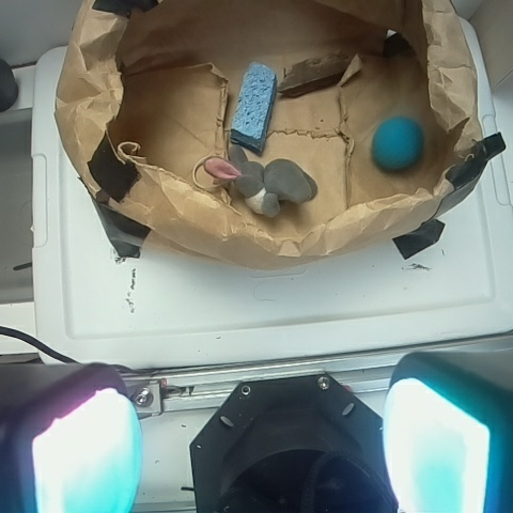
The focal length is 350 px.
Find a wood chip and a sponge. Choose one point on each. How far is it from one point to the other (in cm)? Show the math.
Wood chip: pixel (314, 74), depth ≈ 29.5 cm
Sponge: pixel (255, 106), depth ≈ 28.5 cm
Gap across the image ≈ 6.0 cm
Depth gap = 29.5 - 28.5 = 1.0 cm
Total distance = √(gap across the image² + depth gap²) = √(6.0² + 1.0²) = 6.1 cm
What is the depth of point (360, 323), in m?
0.284
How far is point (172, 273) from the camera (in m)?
0.295
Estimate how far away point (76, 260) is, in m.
0.299
